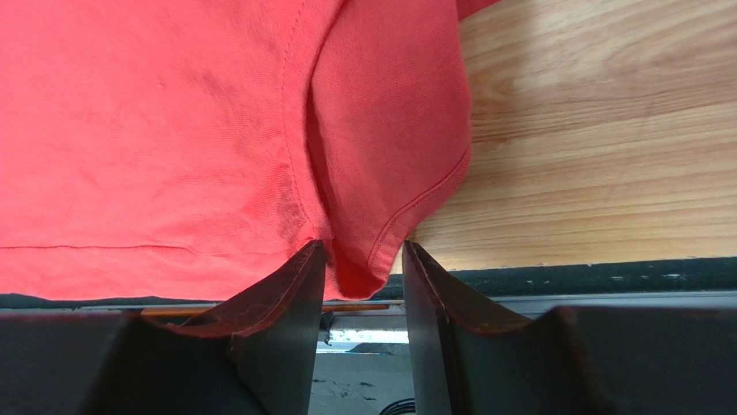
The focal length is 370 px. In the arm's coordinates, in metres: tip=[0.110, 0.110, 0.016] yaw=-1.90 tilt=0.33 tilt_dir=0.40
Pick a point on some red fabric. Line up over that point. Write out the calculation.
Red fabric: pixel (185, 166)
Where the gripper would land: (363, 245)
Gap right in the image ≈ -0.076 m
Gap up in the image ≈ 0.026 m
Image right, in the arm's axes = (cos(yaw), sin(yaw)) = (cos(-1.90), sin(-1.90)) = (-0.323, -0.946)
Image up, in the arm's axes = (-sin(yaw), cos(yaw)) = (0.946, -0.323)
Move = gap right × image right + gap up × image up = -0.076 × (-0.323, -0.946) + 0.026 × (0.946, -0.323) = (0.049, 0.063) m
New position = tip + move = (0.110, 0.110) + (0.049, 0.063) = (0.159, 0.173) m
Length of the move = √(0.049² + 0.063²) = 0.080 m
Already lined up (within 0.02 m)? 0.080 ≥ 0.02, so no
